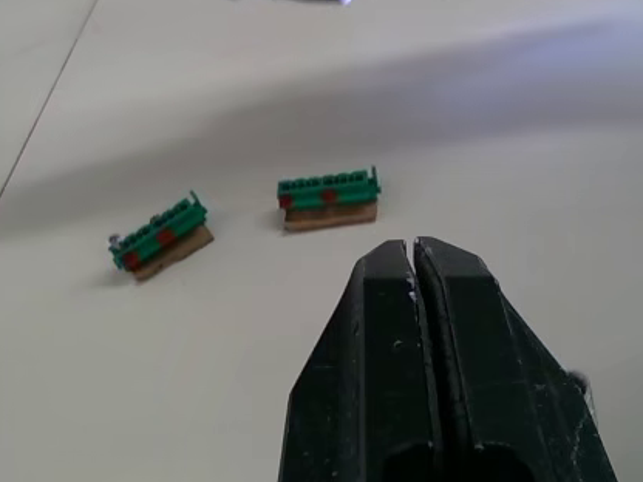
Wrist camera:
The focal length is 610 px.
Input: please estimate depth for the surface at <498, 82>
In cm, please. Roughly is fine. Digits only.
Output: 34
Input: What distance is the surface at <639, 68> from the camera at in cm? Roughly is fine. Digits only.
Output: 33
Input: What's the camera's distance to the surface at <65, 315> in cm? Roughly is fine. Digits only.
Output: 30
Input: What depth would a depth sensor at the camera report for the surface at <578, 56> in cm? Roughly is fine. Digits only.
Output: 34
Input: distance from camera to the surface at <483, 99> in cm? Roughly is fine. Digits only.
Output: 33
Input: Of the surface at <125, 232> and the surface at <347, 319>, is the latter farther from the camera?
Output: no
